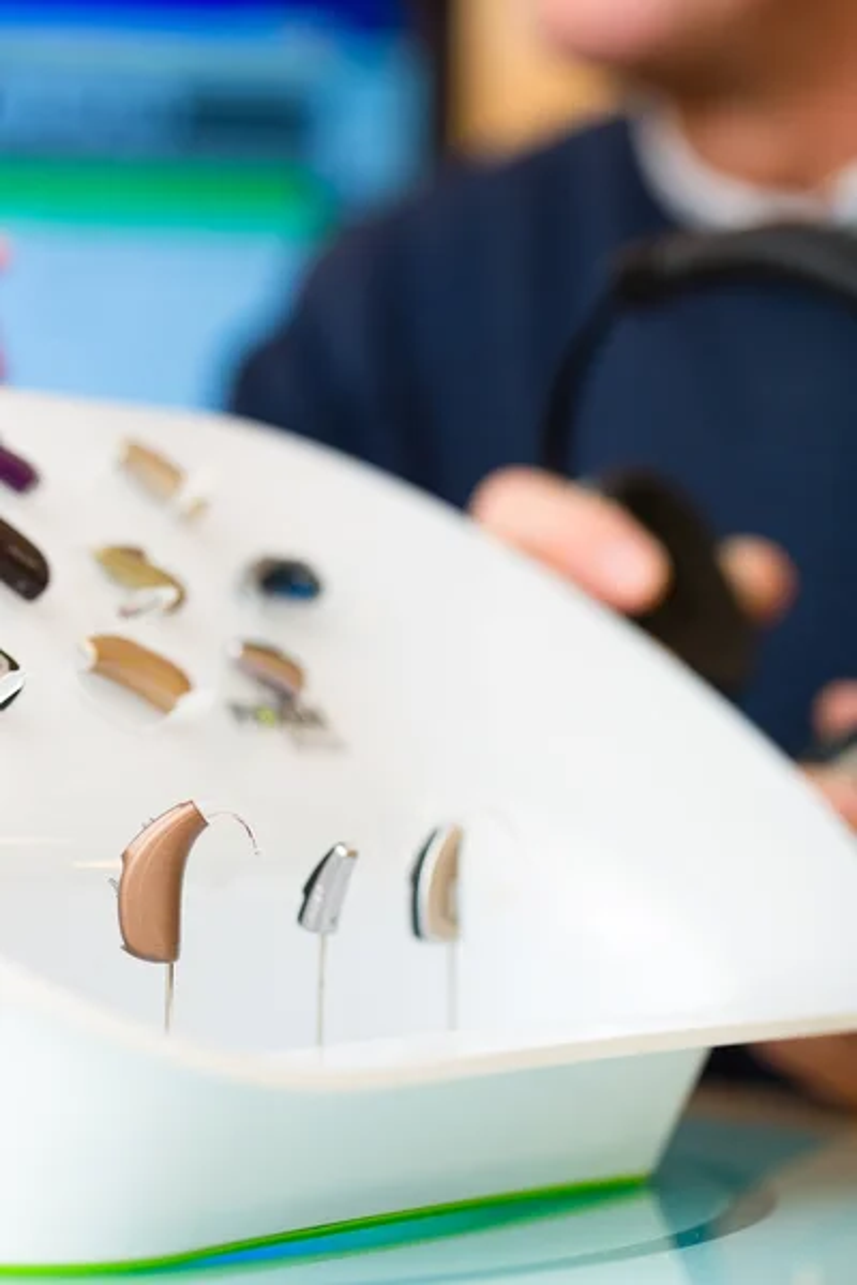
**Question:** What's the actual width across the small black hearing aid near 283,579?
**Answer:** Around 13 mm, I'd say.

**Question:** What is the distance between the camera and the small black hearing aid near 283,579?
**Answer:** Looks like 836 mm.

